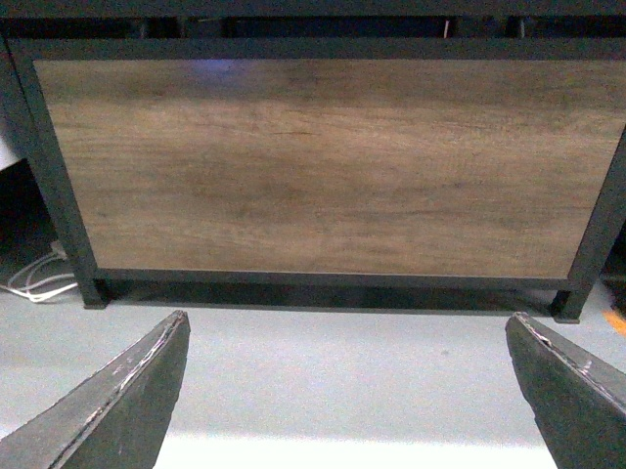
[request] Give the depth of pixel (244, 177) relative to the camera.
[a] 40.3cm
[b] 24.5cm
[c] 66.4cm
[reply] [c] 66.4cm
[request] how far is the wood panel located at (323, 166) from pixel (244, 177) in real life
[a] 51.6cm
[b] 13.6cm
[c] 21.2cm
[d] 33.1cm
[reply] [b] 13.6cm
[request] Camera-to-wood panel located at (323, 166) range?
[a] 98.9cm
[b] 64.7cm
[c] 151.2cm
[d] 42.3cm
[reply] [b] 64.7cm
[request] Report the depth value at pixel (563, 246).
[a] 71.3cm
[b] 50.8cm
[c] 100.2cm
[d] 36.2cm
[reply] [a] 71.3cm
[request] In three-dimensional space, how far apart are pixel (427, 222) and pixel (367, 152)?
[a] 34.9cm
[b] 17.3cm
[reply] [b] 17.3cm
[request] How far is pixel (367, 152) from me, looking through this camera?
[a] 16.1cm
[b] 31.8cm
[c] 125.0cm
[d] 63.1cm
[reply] [d] 63.1cm
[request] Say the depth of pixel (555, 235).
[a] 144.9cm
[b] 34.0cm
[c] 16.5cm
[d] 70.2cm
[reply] [d] 70.2cm
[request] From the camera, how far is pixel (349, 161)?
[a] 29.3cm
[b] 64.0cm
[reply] [b] 64.0cm
